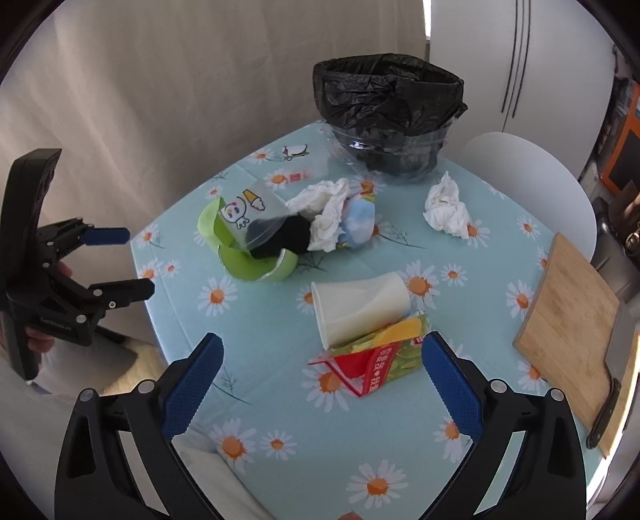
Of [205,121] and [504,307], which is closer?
[504,307]

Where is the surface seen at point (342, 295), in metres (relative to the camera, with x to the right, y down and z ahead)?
(0.021, 0.027, 0.223)

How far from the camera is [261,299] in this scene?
30.3cm

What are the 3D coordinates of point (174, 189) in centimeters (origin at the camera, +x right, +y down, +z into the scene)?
(-41.4, -21.9, 59.3)

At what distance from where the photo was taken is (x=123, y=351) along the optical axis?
0.572 meters

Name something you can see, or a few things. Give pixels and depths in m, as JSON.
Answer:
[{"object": "white paper cup", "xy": [360, 312], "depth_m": 0.213}]

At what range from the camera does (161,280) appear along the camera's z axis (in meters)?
0.340

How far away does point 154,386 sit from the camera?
0.207 ft

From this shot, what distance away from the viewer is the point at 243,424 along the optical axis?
0.221 m

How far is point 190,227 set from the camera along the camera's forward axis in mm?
395

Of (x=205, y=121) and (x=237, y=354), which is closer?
(x=237, y=354)

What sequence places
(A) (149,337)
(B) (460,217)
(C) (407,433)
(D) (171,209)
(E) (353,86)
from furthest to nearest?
(A) (149,337), (D) (171,209), (B) (460,217), (E) (353,86), (C) (407,433)

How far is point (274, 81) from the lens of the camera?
0.585 meters

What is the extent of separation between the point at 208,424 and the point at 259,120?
76.7 cm

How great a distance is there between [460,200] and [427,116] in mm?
162

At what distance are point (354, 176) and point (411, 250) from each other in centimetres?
17.7

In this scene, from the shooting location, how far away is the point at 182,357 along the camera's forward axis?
0.882 feet

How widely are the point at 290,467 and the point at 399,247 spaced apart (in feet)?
0.985
